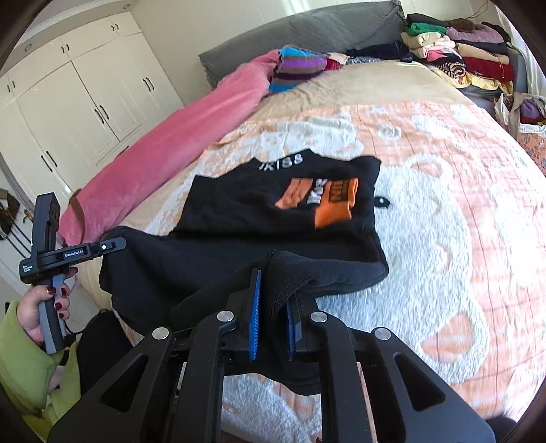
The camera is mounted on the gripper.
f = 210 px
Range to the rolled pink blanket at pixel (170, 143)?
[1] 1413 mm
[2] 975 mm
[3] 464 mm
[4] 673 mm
4
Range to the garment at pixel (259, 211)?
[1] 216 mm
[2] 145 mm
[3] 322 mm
3
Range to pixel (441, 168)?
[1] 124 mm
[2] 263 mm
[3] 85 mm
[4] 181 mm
2
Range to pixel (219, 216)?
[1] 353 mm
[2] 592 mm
1
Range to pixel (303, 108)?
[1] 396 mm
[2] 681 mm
2
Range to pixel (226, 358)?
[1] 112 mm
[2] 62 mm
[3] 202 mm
2
